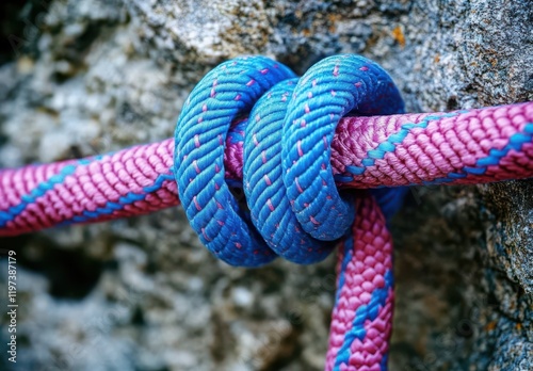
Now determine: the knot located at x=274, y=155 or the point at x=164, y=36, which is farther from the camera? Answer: the point at x=164, y=36
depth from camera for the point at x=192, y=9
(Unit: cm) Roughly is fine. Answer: 15 centimeters
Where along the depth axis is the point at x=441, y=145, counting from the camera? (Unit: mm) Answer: 123 millimeters
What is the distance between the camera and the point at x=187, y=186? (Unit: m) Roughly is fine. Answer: 0.13 meters
